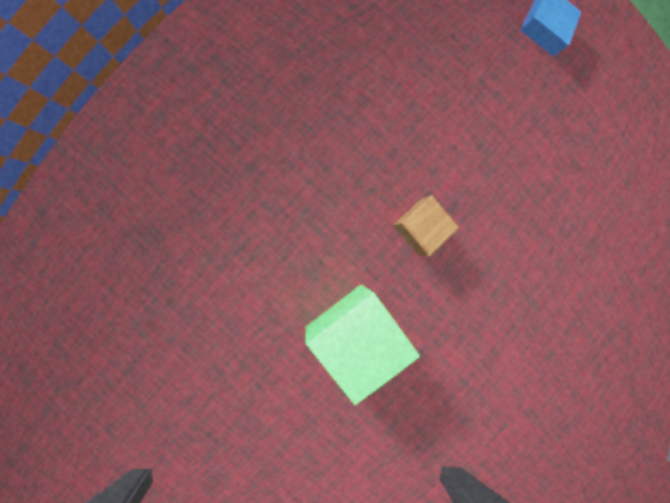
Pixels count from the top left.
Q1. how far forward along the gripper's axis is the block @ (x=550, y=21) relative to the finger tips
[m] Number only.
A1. 0.123

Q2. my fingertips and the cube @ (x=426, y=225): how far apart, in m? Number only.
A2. 0.164

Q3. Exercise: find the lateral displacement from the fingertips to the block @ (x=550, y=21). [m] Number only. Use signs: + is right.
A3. 0.183

